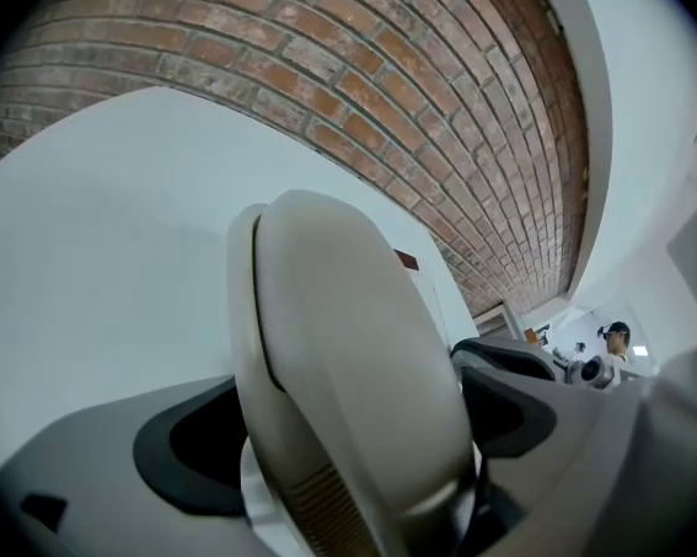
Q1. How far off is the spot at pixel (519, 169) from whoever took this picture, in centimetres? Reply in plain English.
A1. 40.4 cm from the camera.

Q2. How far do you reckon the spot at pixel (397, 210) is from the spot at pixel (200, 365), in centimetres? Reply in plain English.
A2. The distance is about 51.2 cm.

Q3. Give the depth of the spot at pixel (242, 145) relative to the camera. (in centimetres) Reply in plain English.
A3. The spot at pixel (242, 145) sits about 22.9 cm away.

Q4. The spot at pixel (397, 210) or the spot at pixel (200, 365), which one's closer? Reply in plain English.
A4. The spot at pixel (200, 365), by the look of it.

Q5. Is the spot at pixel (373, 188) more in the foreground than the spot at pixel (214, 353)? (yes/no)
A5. No.

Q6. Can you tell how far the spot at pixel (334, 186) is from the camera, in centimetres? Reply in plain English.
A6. About 33.0 cm.

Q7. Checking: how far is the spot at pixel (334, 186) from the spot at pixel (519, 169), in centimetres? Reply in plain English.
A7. Close to 58.8 cm.

